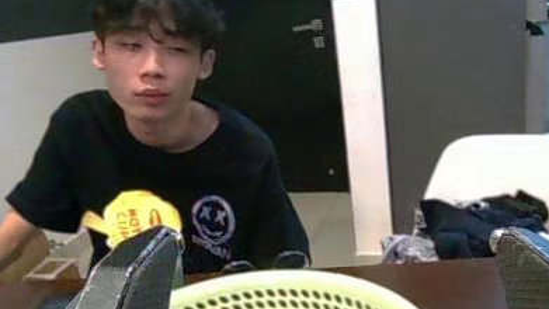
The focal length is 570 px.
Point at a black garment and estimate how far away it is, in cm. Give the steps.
Location: (228, 194)
Endpoints: (42, 139), (296, 217)
Size in the image = √((296 - 42)² + (217 - 139)²) = 266 px
True size ≈ 45.3 cm
Distance from the camera = focal length · true size / size in the image = 570 · 45.3 / 266 = 97.1 cm
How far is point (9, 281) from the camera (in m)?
0.883
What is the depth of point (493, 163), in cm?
113.4
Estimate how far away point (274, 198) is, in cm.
101.1
